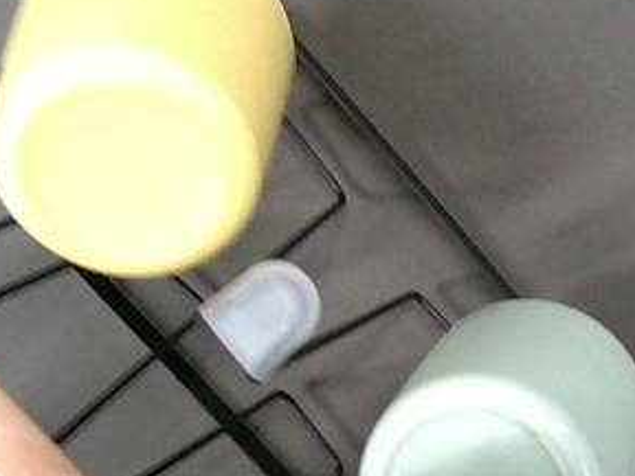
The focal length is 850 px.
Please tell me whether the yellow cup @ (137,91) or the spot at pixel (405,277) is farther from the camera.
My answer is the spot at pixel (405,277).
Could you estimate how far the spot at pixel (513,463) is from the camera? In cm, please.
17.6 centimetres, roughly.
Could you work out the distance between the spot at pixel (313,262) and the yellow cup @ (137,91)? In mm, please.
approx 167 millimetres
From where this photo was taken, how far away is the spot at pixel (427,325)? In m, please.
0.339 metres, roughly.
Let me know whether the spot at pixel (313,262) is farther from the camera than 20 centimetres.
yes
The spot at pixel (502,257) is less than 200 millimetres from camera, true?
no
